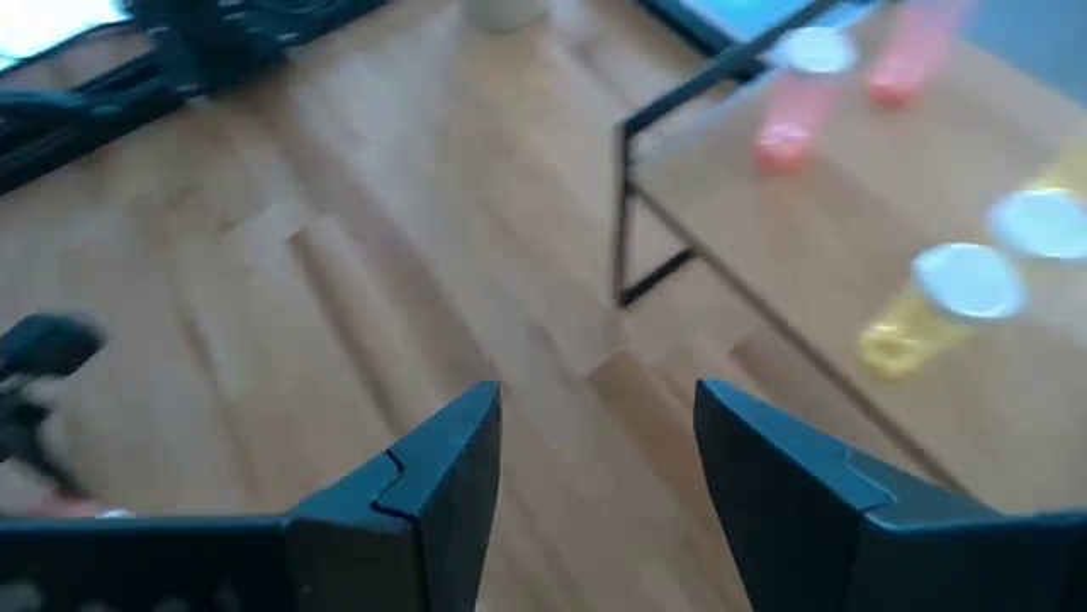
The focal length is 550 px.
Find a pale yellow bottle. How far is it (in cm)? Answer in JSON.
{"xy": [963, 294], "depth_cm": 16.8}
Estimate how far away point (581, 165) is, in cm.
47.0
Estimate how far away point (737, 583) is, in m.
0.324
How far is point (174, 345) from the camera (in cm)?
42.4
